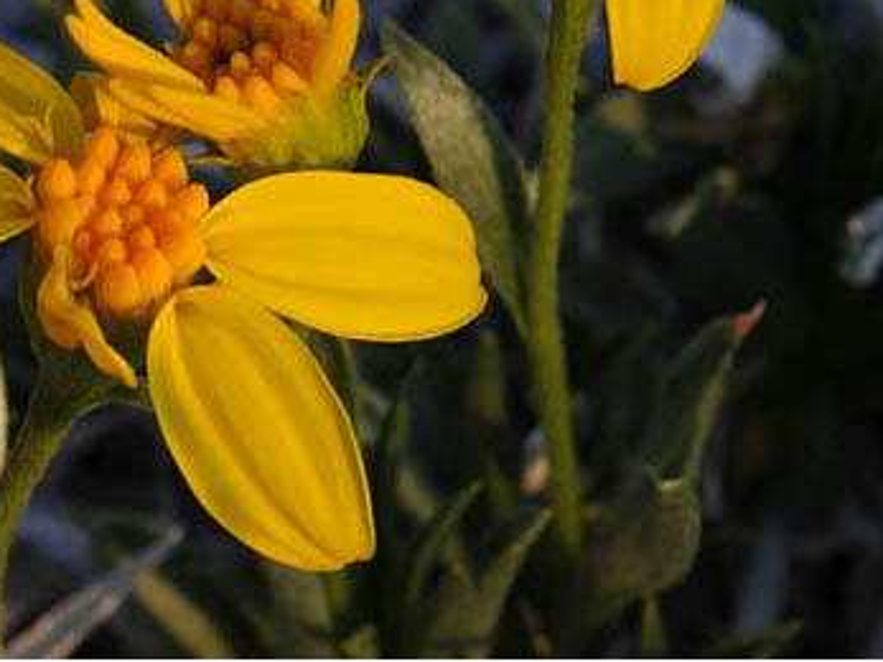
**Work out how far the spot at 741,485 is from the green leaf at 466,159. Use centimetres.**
6.0 centimetres

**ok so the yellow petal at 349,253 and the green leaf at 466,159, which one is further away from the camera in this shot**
the green leaf

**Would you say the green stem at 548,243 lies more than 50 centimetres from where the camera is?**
nope

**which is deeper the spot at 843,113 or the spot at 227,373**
the spot at 843,113

